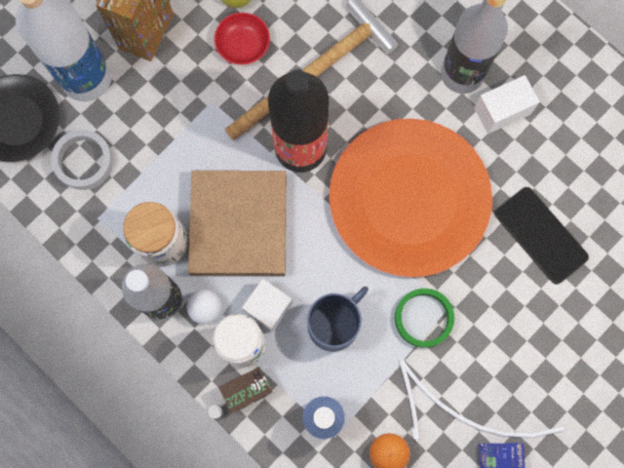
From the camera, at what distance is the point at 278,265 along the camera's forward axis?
1.42 m

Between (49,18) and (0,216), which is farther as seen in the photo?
(0,216)

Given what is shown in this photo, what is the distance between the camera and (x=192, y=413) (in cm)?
215.5

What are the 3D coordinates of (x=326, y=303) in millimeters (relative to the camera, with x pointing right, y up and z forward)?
(23, -113, 1439)

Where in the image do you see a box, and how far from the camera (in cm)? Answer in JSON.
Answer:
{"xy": [246, 390], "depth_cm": 136.6}

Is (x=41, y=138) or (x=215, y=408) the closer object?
(x=215, y=408)

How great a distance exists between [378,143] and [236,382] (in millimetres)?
459

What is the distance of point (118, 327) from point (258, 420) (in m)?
0.89

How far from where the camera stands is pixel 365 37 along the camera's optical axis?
1515 mm

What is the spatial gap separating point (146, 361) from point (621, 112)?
1264 mm

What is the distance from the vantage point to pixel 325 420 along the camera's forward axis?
127.5 centimetres

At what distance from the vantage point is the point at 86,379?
7.125 feet

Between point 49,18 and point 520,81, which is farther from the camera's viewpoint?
point 520,81

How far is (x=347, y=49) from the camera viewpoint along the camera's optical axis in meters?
1.51

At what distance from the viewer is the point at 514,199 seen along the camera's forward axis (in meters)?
1.47

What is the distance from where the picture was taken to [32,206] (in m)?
1.48

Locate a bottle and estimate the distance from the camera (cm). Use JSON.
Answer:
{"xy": [151, 292], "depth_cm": 127.2}

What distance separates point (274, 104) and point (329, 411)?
447mm

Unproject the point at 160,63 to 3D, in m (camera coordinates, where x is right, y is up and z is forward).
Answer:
(-0.262, 0.294, 1.526)
